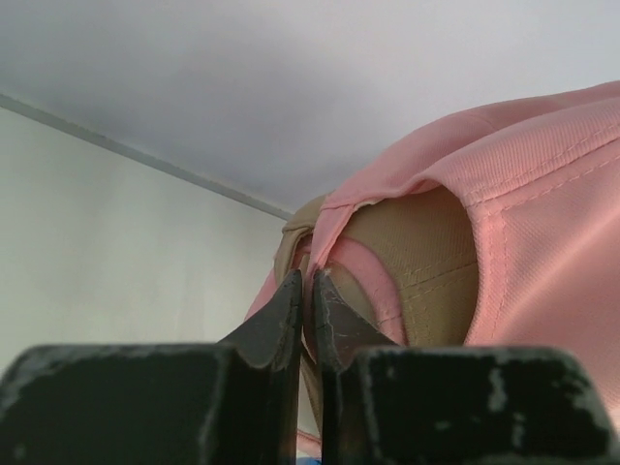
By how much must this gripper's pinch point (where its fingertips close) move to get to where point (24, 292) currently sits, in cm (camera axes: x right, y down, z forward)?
(-31.1, 4.5, 25.6)

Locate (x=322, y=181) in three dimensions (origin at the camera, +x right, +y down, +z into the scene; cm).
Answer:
(1.7, -9.7, 70.8)

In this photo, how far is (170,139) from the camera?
60.3 cm

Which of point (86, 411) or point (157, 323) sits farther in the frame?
point (157, 323)

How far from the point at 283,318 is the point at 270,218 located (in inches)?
24.50

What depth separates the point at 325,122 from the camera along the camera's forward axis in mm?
598

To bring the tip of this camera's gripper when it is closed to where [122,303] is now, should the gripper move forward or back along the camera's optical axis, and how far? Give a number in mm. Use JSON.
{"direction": "forward", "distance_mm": 314}

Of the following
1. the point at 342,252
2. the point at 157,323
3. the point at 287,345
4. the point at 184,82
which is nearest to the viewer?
the point at 287,345

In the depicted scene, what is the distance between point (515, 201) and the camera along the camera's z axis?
13.5 cm

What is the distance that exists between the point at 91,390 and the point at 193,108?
588 mm

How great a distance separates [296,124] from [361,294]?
491 mm

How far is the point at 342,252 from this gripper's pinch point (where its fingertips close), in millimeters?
20

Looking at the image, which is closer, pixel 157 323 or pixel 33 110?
pixel 157 323

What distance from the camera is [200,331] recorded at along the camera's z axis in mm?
507

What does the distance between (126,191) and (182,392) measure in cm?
58.5

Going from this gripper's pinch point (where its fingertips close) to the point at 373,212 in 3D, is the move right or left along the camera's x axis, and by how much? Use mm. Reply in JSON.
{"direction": "right", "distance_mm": 28}

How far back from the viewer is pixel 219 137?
1.990ft

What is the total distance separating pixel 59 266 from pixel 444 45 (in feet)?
1.85

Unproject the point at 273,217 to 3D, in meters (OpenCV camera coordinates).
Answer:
(-0.074, -0.030, 0.717)

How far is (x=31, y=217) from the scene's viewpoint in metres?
0.45

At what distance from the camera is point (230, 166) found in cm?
65.9

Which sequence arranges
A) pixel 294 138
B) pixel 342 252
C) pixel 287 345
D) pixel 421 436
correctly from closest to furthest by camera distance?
pixel 421 436, pixel 287 345, pixel 342 252, pixel 294 138

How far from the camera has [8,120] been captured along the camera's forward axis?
494 mm

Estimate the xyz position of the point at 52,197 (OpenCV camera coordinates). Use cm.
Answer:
(-33.3, -4.6, 47.8)

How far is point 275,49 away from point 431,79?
230 millimetres

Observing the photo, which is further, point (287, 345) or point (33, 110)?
point (33, 110)

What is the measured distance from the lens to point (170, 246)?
0.55 metres
